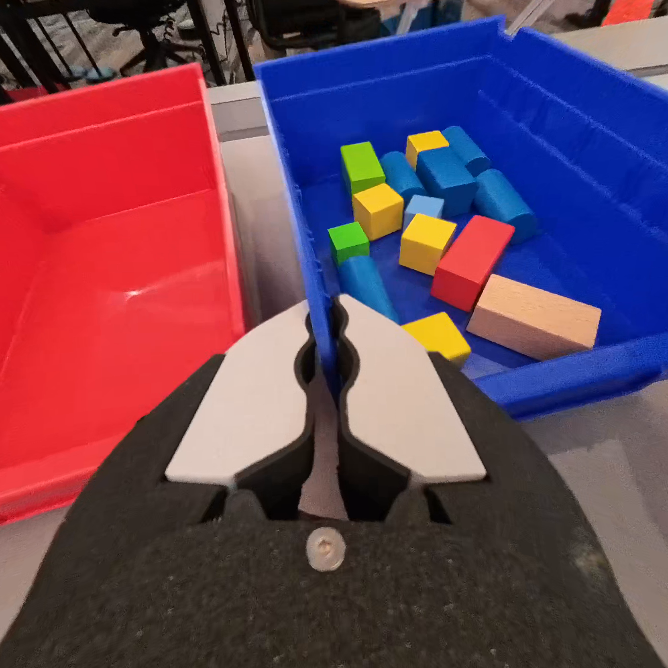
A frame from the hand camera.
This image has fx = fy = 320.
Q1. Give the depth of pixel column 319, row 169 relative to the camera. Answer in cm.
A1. 31.4 centimetres

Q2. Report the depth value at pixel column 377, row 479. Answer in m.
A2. 0.070 metres

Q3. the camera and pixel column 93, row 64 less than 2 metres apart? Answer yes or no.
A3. no

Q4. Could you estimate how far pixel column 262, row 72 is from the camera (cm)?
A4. 24.8 centimetres

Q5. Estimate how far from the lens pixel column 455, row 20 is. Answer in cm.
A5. 170.1 centimetres

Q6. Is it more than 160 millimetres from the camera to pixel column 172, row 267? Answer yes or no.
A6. yes

